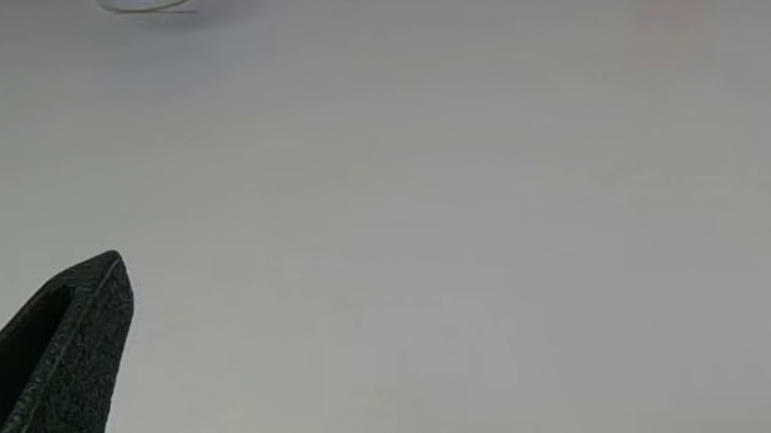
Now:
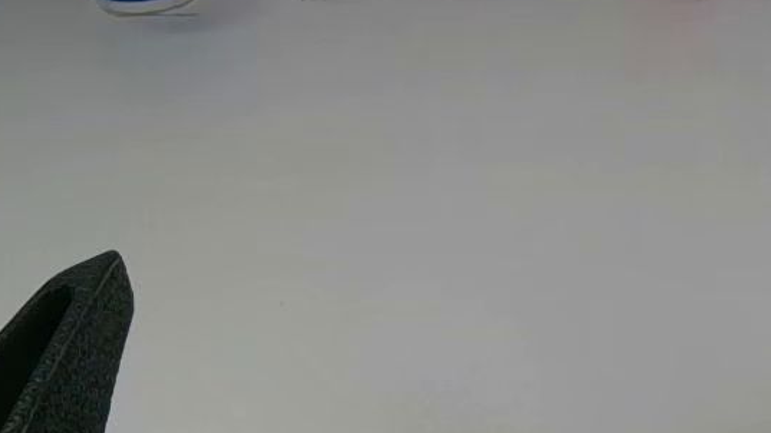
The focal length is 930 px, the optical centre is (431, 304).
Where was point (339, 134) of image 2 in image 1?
[339, 132]
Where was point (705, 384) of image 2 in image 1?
[708, 386]
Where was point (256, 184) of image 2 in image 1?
[255, 183]
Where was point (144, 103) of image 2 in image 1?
[143, 102]
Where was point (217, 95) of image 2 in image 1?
[217, 93]
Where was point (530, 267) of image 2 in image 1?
[531, 267]
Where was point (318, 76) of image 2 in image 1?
[318, 74]
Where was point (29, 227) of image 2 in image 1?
[27, 226]
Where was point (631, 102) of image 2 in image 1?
[633, 100]
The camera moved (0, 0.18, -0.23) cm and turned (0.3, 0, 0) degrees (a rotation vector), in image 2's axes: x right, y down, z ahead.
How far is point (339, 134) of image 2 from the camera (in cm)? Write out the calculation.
Match in image 1: (339, 132)
Lens distortion: small
Corrected for the turn = (339, 132) rotated by (-0.3, 0, 0) degrees = (339, 137)
Disparity in y = 137 - 134 = 3 px, too small to triangulate
Depth ≈ 41.5 cm
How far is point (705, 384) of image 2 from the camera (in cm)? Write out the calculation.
Match in image 1: (708, 386)
Lens distortion: small
Corrected for the turn = (708, 386) rotated by (-0.3, 0, 0) degrees = (708, 391)
Disparity in y = 391 - 384 = 7 px, too small to triangulate
Depth ≈ 29.3 cm
